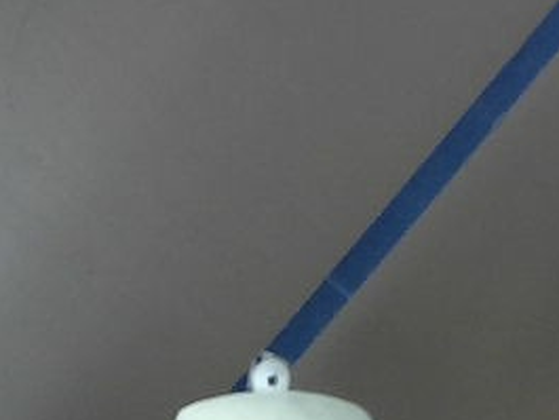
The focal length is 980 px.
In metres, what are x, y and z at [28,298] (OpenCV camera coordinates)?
(-0.075, 0.027, 0.288)

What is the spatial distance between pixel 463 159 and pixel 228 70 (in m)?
0.07

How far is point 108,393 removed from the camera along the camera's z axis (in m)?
0.29

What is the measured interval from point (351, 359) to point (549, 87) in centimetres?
10.1

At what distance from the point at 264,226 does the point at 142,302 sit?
0.04m

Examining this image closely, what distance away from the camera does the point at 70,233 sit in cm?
28.9

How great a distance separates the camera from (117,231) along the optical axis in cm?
29.0

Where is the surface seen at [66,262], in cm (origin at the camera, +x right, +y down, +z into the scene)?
(-6.4, 1.6, 28.9)

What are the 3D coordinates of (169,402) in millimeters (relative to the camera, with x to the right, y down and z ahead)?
(-33, 58, 292)

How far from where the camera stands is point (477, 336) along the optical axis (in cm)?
30.1

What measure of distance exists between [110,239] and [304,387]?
7.4 centimetres

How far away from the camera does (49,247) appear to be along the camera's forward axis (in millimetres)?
289

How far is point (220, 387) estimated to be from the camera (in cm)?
29.3

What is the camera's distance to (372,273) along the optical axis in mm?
298

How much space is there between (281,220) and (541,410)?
0.323ft

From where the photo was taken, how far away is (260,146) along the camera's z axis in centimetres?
29.4

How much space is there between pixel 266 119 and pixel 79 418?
4.20 inches

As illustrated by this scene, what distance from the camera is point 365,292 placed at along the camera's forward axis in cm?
29.8
